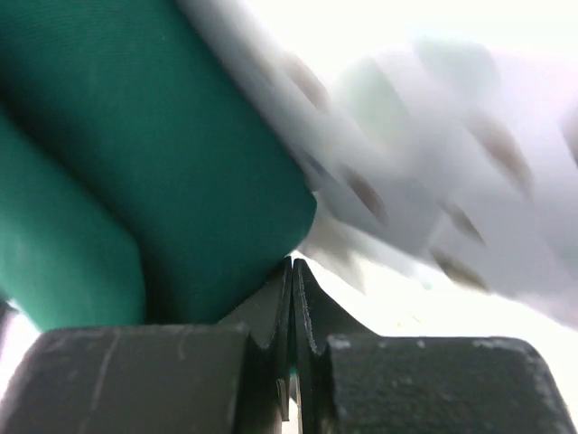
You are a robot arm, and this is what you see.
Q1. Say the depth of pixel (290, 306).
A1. 97mm

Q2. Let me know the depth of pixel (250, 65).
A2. 114mm

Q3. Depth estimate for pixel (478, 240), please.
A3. 96mm

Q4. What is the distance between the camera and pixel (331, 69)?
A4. 88mm

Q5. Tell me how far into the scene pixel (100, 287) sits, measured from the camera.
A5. 91mm

